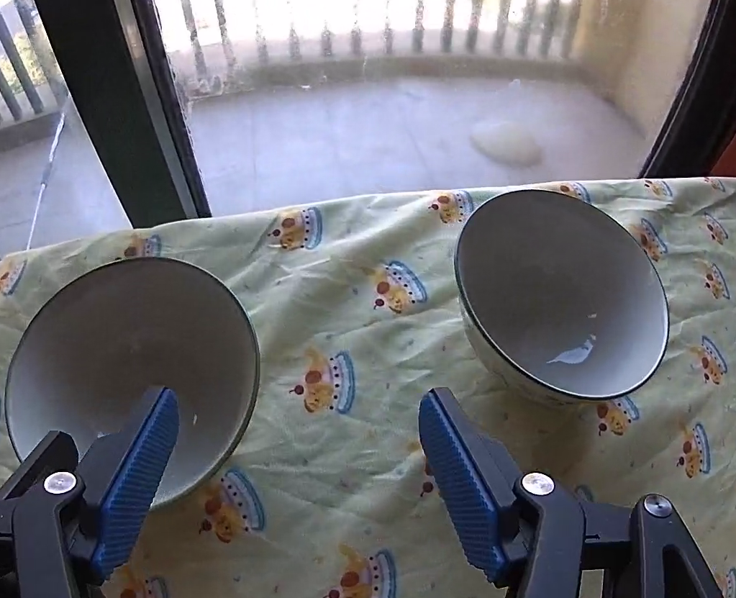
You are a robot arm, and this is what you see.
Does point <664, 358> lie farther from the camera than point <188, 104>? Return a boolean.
false
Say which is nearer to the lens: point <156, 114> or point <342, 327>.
point <342, 327>
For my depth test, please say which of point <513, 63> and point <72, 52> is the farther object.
point <513, 63>
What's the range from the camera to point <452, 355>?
~26.0 cm
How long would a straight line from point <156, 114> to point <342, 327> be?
~29.1 cm
